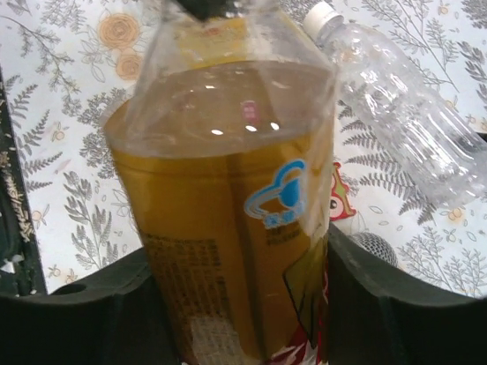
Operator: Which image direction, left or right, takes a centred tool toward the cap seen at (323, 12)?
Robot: right
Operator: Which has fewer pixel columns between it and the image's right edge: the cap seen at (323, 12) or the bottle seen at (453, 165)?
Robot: the bottle
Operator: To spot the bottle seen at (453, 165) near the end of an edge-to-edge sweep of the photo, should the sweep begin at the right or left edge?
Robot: left
